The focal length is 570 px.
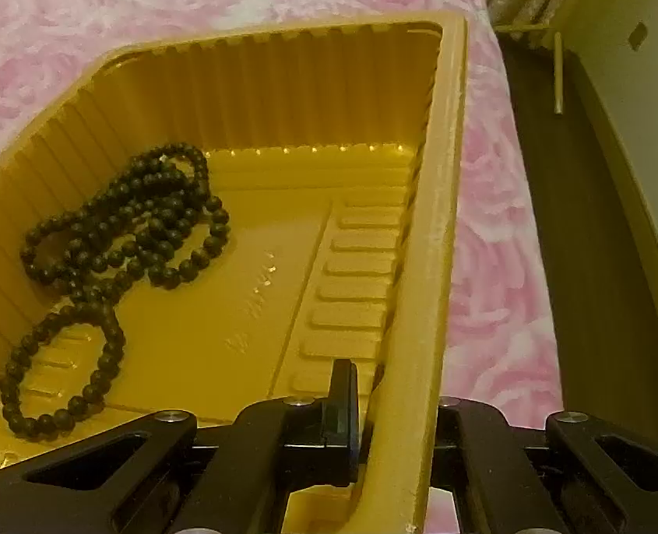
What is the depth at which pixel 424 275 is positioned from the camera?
0.410 feet

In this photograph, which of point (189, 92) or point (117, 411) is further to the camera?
point (189, 92)

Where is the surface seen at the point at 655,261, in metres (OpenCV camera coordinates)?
(0.856, -0.006, 1.363)

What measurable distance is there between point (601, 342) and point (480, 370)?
1077mm

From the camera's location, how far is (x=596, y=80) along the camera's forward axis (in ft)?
5.960

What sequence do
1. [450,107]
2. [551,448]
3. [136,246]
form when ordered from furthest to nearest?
[136,246] > [450,107] > [551,448]

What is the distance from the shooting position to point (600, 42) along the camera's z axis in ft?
5.976

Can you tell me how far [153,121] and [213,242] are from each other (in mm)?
111

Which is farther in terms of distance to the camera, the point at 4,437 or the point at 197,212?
the point at 197,212

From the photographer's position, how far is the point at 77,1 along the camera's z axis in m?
0.419

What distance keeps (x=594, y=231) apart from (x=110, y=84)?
4.612 ft

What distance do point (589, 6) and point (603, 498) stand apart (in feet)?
6.992

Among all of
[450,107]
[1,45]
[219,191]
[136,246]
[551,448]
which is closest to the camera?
[551,448]

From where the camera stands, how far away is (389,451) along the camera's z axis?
94mm

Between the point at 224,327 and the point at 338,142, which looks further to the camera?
the point at 338,142

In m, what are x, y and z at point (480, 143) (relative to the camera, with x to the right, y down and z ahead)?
(0.115, -0.094, 0.427)

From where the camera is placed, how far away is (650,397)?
1.145m

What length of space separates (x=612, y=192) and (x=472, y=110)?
1332 mm

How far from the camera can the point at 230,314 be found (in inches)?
9.10

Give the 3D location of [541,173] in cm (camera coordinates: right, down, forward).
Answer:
(58.7, -25.7, 152.3)

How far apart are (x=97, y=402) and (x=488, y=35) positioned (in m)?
0.564

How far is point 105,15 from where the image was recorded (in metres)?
0.417

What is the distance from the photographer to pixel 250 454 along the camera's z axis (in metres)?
0.078
